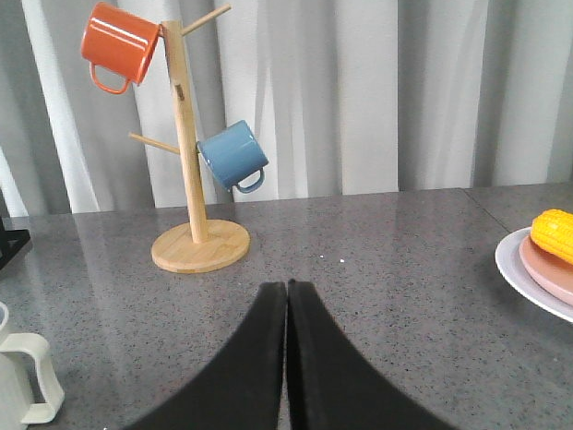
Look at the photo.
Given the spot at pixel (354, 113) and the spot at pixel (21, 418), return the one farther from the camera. The spot at pixel (354, 113).
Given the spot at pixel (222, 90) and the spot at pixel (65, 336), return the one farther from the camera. The spot at pixel (222, 90).
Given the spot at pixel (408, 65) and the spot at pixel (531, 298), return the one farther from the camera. The spot at pixel (408, 65).
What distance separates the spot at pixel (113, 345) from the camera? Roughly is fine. 454mm.
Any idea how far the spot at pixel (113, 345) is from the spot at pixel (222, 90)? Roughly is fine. 423mm.
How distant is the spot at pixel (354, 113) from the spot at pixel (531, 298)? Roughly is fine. 394mm.
